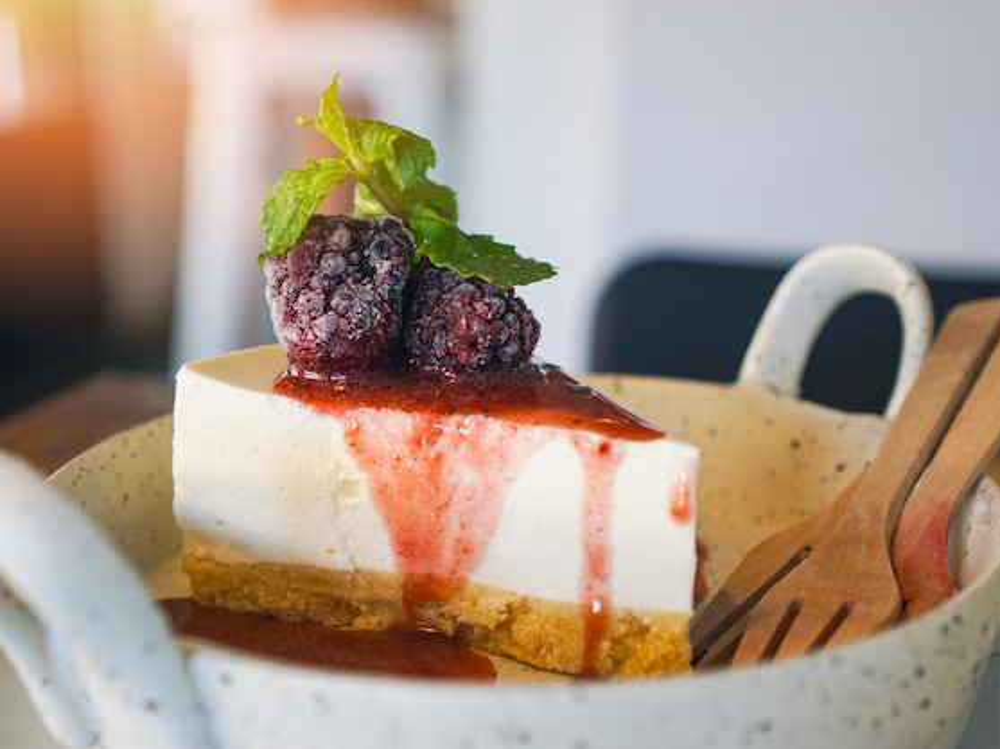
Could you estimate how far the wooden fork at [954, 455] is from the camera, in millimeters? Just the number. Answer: 303
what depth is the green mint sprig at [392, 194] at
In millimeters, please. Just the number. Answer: 311
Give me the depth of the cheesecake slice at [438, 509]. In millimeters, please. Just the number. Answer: 297
